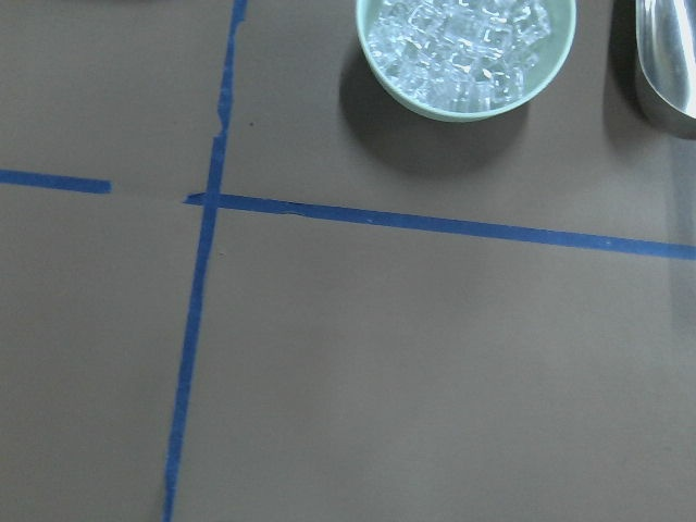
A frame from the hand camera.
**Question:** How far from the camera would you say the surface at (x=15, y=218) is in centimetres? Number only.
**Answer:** 35.3

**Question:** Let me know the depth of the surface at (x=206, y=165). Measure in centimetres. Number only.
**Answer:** 35.7

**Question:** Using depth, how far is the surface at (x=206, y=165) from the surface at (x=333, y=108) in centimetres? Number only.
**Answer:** 9.9

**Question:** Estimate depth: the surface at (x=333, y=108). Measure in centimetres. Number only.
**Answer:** 36.0

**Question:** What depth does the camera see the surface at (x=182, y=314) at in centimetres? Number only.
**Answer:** 35.1

